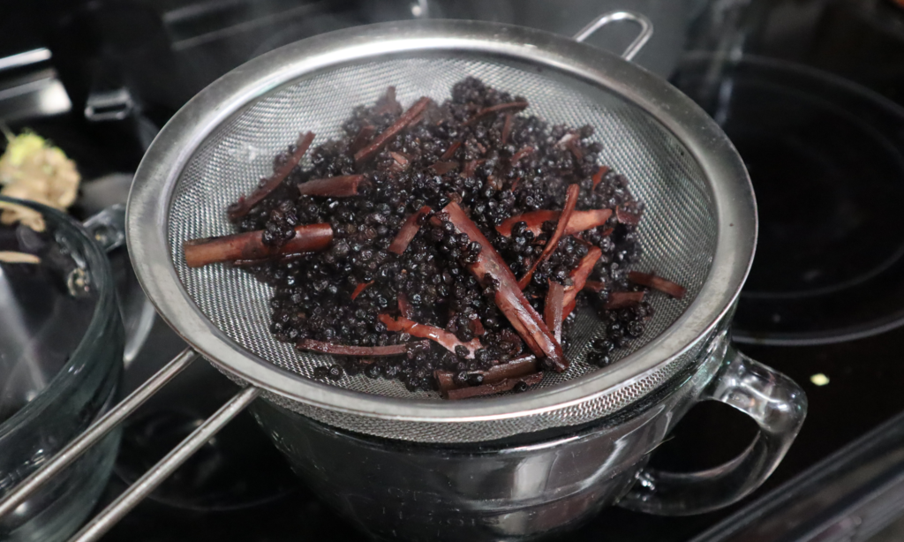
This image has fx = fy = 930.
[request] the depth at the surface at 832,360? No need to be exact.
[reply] ~33 cm
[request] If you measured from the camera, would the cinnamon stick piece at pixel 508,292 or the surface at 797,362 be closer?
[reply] the cinnamon stick piece at pixel 508,292
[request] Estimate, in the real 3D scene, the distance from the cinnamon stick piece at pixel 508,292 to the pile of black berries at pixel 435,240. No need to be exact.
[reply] ~3 cm
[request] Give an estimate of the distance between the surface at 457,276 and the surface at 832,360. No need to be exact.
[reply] ~14 cm
